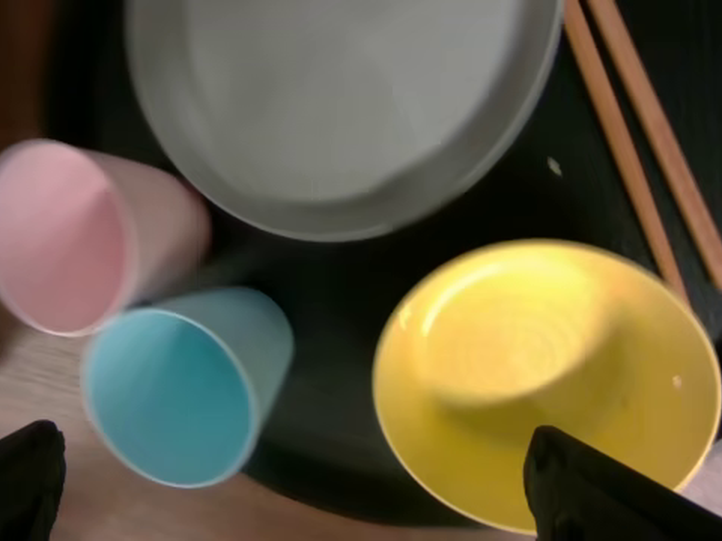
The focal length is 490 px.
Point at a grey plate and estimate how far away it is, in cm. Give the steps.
Location: (337, 107)
Edges: (149, 120), (525, 120)
Span in the image = 525 − 149 = 376 px
Real span ≈ 16.8 cm
Depth = focal length × real span ÷ span in the image = 490 × 16.8 ÷ 376 = 21.9 cm
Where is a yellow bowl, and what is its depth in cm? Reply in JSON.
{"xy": [539, 337], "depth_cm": 22.1}
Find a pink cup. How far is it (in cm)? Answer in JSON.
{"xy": [94, 224], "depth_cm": 24.3}
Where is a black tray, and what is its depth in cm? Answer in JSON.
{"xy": [324, 460], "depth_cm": 27.3}
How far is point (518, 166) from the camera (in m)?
0.213
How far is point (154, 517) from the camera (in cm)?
32.6
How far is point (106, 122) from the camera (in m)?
0.270
